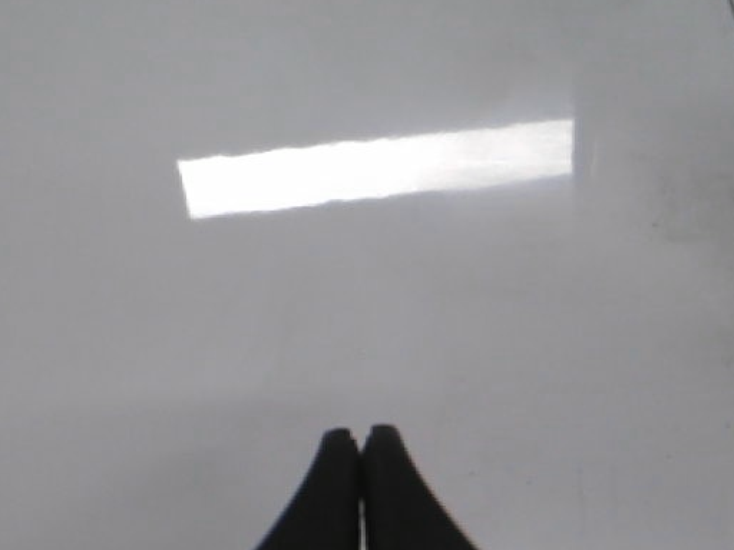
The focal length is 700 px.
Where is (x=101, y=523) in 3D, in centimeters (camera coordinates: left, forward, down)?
(7.0, 18.5, 6.6)

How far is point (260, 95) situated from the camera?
226 millimetres

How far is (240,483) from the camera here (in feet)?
0.61

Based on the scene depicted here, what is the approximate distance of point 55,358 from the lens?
0.647 feet

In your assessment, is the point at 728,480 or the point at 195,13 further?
the point at 195,13

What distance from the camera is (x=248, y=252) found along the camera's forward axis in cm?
20.9

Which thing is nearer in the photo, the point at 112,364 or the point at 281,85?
the point at 112,364

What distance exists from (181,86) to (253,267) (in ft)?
0.22

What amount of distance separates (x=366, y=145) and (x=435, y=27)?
0.165 feet

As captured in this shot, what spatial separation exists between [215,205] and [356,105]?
0.181ft

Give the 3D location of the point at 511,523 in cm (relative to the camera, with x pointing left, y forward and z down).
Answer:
(-3.8, 18.4, 6.5)

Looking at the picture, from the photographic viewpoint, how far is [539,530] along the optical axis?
7.22 inches

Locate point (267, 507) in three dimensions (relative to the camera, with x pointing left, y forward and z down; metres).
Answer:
(0.026, 0.184, 0.061)

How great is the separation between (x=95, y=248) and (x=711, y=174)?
187 mm

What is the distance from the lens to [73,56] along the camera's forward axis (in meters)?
0.23

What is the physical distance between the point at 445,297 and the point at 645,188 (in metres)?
0.07

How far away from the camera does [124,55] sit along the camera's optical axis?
0.23 metres

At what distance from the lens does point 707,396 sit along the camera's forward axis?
194 millimetres

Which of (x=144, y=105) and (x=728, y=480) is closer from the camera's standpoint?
(x=728, y=480)

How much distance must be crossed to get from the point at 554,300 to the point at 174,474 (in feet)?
0.38

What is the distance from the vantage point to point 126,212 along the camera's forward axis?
213 millimetres
